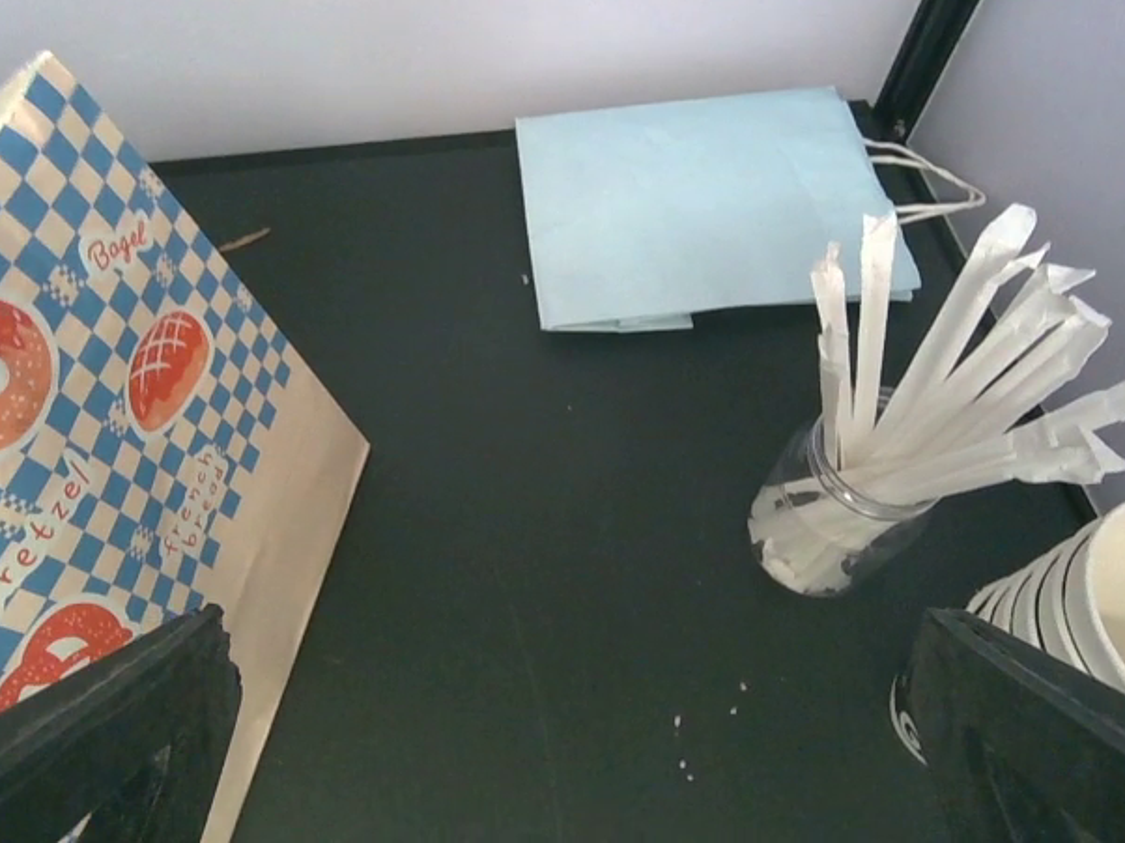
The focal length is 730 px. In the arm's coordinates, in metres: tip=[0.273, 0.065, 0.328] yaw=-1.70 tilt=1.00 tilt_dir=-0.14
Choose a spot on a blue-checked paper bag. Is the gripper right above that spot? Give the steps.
Blue-checked paper bag: pixel (161, 464)
Going straight down, the gripper lands at: (561, 787)
Gap right in the image ~ -0.158 m
Gap up in the image ~ 0.103 m
Image right, in the arm's axes = (cos(yaw), sin(yaw)) = (cos(-1.70), sin(-1.70)) = (-0.129, -0.992)
Image up, in the arm's axes = (-sin(yaw), cos(yaw)) = (0.992, -0.129)
Move = gap right * image right + gap up * image up = -0.158 * (-0.129, -0.992) + 0.103 * (0.992, -0.129) = (0.123, 0.143) m
New position = tip + move = (0.273, 0.065) + (0.123, 0.143) = (0.396, 0.208) m
Distance to move = sqrt(0.123**2 + 0.143**2) = 0.189 m
Lined up (within 0.02 m)? 0.189 >= 0.02, so no
